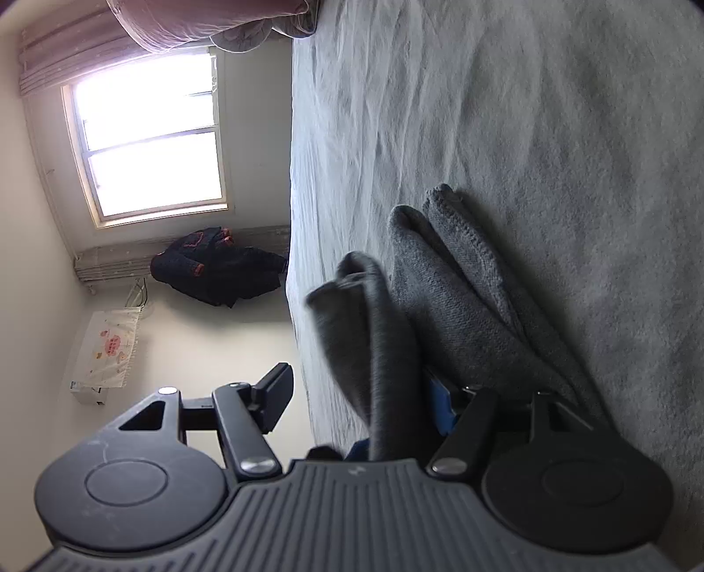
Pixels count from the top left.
How far apart are the garment at <462, 308> and point <346, 100> in real space, point to point, in meters? Answer: 0.352 m.
How far apart are point <441, 464> and the sheet at <528, 110> in real space, point to point, in meters? Answer: 0.123 m.
How far apart are point <166, 90> and point <271, 214> in real space, point to point, in meters? Answer: 1.405 m.
How far apart are point <465, 445> and point <520, 291> in real space, point to point, in meters? Answer: 0.068 m.
Tell me whether the sheet at <528, 110> is closer to the camera than point <465, 445>. (yes/no) Answer: No.
